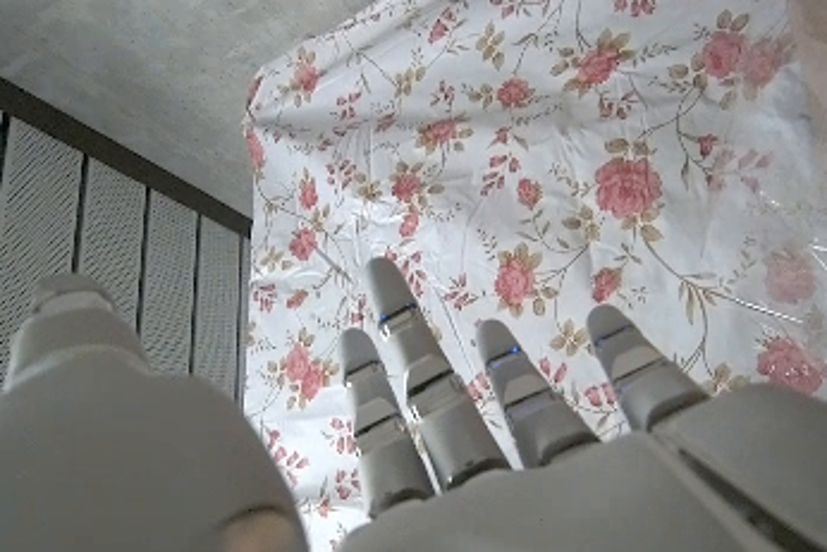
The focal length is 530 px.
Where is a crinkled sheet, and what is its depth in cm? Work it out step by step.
Position in the image: (531, 135)
Opposite edges: (251, 289), (807, 128)
Apparent size = sqrt((807 - 251)^2 + (289 - 128)^2) = 579 px
Actual size ≈ 85.2 cm
Distance = focal length * actual size / apparent size = 530 * 85.2 / 579 = 78.0 cm
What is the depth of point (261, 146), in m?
1.060
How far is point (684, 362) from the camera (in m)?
0.634
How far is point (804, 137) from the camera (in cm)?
61.8
